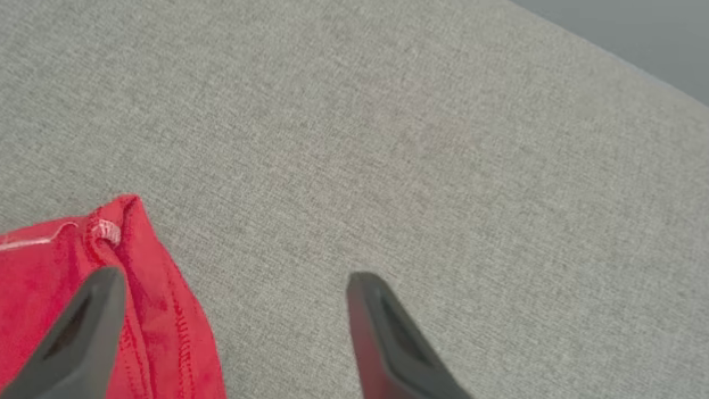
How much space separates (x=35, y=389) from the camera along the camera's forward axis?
0.070 m

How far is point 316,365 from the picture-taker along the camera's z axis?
0.752ft

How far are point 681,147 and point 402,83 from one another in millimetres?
158

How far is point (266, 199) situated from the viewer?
246 mm

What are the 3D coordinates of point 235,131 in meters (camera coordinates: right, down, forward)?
(-0.054, -0.031, 0.252)

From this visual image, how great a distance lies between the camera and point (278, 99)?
0.874ft

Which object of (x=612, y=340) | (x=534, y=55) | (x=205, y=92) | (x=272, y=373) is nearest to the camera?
(x=272, y=373)

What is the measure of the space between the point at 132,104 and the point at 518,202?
187 mm

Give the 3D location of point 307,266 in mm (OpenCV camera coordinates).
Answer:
(-20, 29, 242)

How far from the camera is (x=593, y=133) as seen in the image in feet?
1.067

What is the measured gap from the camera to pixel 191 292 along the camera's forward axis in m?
0.219

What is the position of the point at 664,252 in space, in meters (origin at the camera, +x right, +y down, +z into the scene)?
(0.145, 0.027, 0.309)

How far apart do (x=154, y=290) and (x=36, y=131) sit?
9.1 centimetres

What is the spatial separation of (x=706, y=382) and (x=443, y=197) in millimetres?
146

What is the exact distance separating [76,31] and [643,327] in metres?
0.297

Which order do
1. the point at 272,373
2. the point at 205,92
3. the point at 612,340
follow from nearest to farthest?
1. the point at 272,373
2. the point at 205,92
3. the point at 612,340

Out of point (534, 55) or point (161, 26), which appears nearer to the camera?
point (161, 26)

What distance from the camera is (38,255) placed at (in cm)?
20.0

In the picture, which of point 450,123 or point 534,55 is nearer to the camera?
point 450,123

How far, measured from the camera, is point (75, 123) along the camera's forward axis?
0.228 m

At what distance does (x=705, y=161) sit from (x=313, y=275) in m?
0.231

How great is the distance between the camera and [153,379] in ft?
0.649
